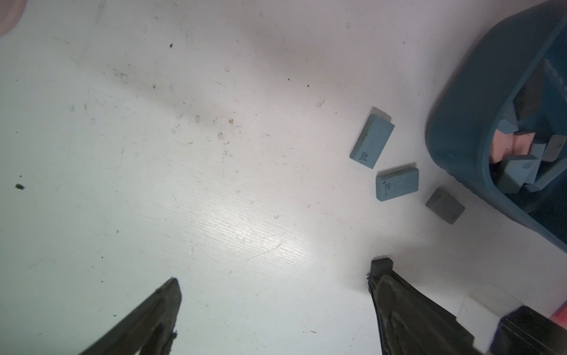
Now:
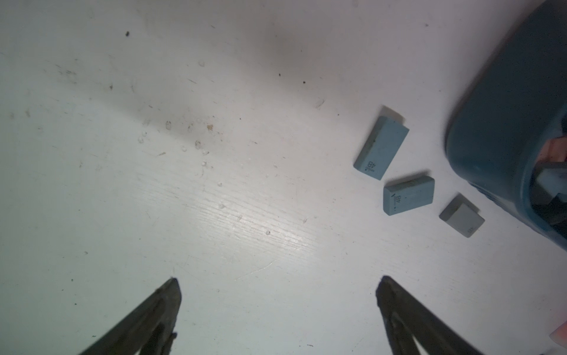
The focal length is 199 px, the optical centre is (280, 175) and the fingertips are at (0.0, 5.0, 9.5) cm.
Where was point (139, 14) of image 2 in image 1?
[181, 30]
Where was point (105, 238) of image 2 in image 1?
[135, 217]
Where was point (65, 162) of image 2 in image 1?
[110, 148]
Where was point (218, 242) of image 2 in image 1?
[233, 224]
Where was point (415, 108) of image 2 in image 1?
[399, 108]
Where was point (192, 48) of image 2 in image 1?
[220, 57]
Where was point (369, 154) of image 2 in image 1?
[362, 145]
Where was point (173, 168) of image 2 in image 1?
[199, 156]
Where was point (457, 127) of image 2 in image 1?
[433, 124]
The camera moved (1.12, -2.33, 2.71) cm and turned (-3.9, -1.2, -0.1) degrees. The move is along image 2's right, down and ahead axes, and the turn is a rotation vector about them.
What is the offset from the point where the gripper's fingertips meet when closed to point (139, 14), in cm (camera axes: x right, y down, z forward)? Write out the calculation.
Match in image 1: (181, 30)
Lens distortion: small
Without the rotation = (181, 30) rotated by (3.9, 1.2, 0.1) degrees = (181, 10)
Shift in x = 181 - 139 = 42 px
Pixels from centre = 181 - 280 = -99 px
Depth = (focal length * move right - pixels from centre * move ahead) / shift = (199 * 1.12 - (-99) * 2.71) / 42 = (222.88 - (-268.29)) / 42 = 491.17 / 42 = 11.7 cm
Right of the camera ≈ -8.3 cm
Down from the camera ≈ -8.8 cm
From the fingertips = (right, down, depth) - fingertips = (-8.3, -8.8, 11.7) - (0.0, 5.0, 9.5) = (-8.3, -13.8, 2.2) cm
Between the fingers? no
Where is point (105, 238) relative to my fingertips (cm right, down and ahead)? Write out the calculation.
Match in image 1: (135, 217)
Lens distortion: small
Without the rotation = (135, 217) rotated by (3.9, 1.2, 0.1) degrees = (143, 202)
Shift in x = 143 - 105 = 38 px
Pixels from centre = 143 - 280 = -137 px
Depth = (focal length * move right - pixels from centre * move ahead) / shift = (199 * 1.12 - (-137) * 2.71) / 38 = (222.88 - (-371.27)) / 38 = 594.15 / 38 = 15.6 cm
Right of the camera ≈ -13.7 cm
Down from the camera ≈ 4.6 cm
From the fingertips = (right, down, depth) - fingertips = (-13.7, 4.6, 15.6) - (0.0, 5.0, 9.5) = (-13.7, -0.4, 6.1) cm
Between the fingers? no
